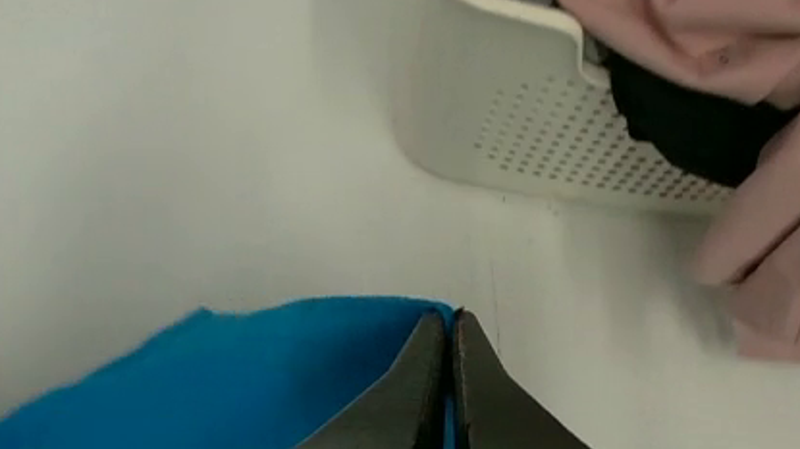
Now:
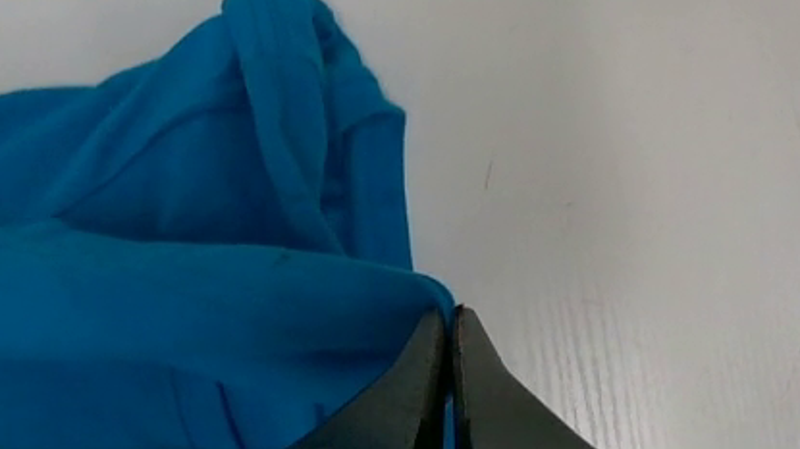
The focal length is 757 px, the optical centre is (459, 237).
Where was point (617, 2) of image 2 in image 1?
[539, 386]
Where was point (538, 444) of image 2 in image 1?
on the gripper
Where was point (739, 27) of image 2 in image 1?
[614, 418]
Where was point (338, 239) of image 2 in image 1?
out of view
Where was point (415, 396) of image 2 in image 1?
on the gripper
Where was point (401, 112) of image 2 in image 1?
hidden
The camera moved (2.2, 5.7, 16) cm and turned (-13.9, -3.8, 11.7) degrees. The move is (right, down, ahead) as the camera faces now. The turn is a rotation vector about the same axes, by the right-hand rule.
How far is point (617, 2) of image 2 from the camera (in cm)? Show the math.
Match in image 1: (539, 386)
Lens distortion: small
With the camera's turn undone = (539, 386) rotated by (13.9, 3.8, -11.7) degrees = (598, 178)
Shift in y = 178 - 2 = 176 px
Pixels from centre = 178 - 237 = -59 px
Depth = (focal length * move down - pixels from centre * move ahead) / shift = (757 * 5.7 - (-59) * 16) / 176 = (4314.9 - (-944)) / 176 = 5258.9 / 176 = 29.9 cm
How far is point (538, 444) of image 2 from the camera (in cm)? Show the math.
Match in image 1: it moves with the camera, so can't triangulate
Estimated depth ≈ 8.4 cm
